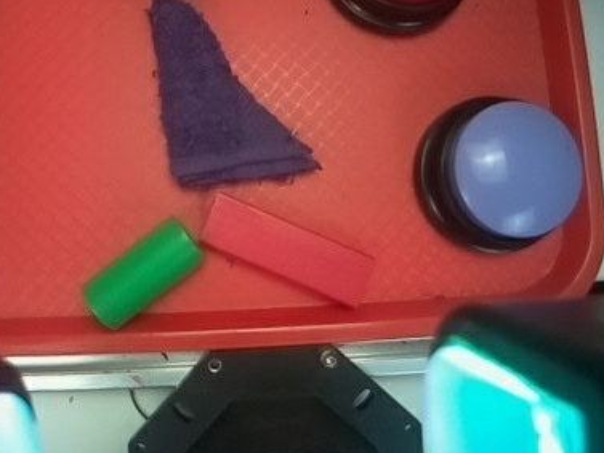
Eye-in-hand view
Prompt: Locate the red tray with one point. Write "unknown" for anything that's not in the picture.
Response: x=39, y=47

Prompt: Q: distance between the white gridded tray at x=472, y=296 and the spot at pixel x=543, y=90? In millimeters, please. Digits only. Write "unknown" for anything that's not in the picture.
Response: unknown

